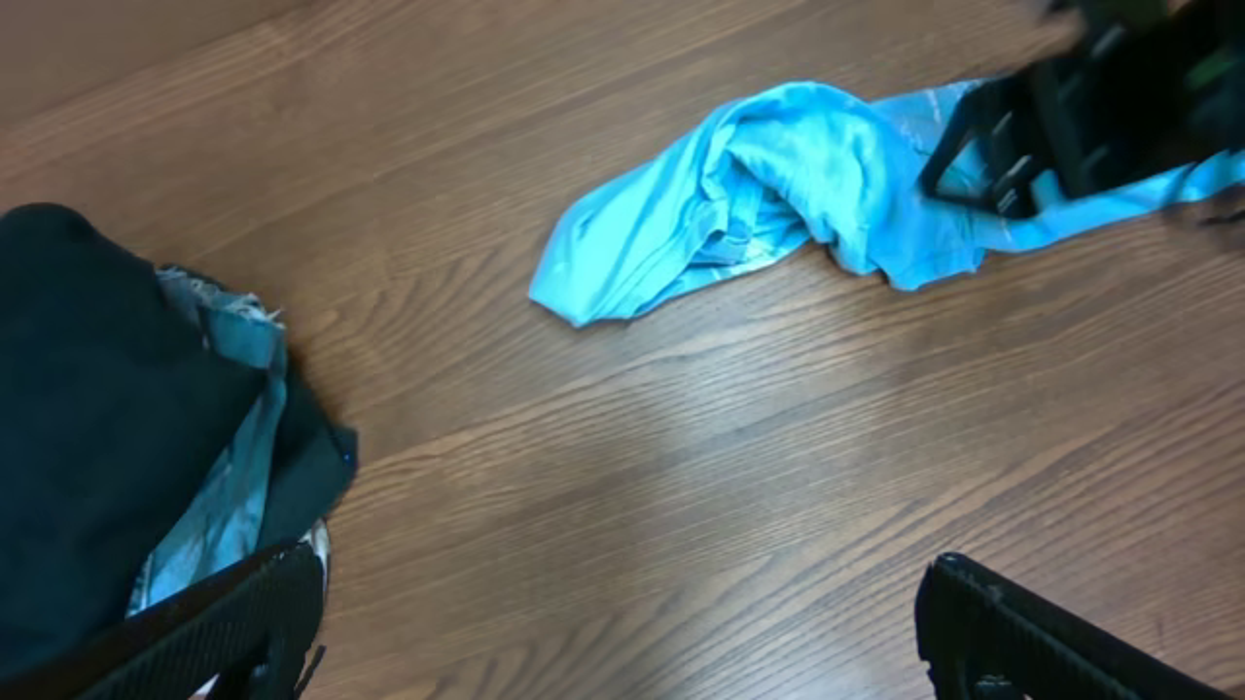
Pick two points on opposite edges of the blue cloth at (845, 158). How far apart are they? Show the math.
Physical span ≈ 12.5 cm
Endpoints: (838, 89), (858, 273)
Apparent span = √((858 − 838)² + (273 − 89)²) = 185 px
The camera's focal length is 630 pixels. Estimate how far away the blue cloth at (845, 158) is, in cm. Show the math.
Depth = focal length × physical span ÷ apparent span = 630 × 12.5 ÷ 185 = 42.6 cm
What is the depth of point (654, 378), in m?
0.464
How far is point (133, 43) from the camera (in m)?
0.521
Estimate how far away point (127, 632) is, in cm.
6.4
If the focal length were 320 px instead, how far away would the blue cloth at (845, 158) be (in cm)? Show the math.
Depth = focal length × physical span ÷ apparent span = 320 × 12.5 ÷ 185 = 21.6 cm
